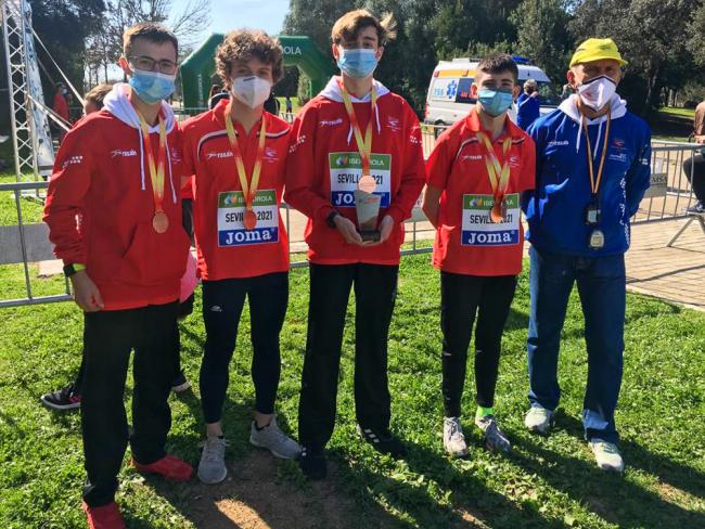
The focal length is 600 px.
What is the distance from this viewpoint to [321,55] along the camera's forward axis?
67.7ft

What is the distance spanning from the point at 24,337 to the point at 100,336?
9.84ft

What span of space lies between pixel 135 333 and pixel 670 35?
34.7 metres

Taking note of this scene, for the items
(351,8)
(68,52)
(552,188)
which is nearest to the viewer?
(552,188)

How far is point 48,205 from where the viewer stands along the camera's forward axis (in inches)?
98.0

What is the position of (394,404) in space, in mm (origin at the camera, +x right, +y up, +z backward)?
(282, -949, -4086)

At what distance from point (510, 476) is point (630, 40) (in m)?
33.2

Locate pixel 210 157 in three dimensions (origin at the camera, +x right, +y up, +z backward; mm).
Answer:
(-677, 511, -2891)

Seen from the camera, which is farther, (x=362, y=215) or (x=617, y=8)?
(x=617, y=8)

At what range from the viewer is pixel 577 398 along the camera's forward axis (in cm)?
424

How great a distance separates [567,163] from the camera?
132 inches

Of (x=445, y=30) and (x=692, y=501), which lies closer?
(x=692, y=501)

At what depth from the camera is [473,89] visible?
3.36 m

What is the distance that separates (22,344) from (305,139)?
352 centimetres

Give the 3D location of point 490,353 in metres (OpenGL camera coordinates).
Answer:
(0.80, -0.52, -3.51)

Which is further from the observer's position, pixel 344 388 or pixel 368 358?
pixel 344 388

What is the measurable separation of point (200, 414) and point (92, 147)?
202cm

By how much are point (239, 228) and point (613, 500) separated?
7.87ft

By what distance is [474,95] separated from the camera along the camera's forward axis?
3174mm

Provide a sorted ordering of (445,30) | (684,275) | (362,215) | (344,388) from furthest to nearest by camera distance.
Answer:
1. (445,30)
2. (684,275)
3. (344,388)
4. (362,215)

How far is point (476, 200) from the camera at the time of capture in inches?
128

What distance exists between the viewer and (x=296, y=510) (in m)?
3.04

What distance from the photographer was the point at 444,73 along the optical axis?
2388cm
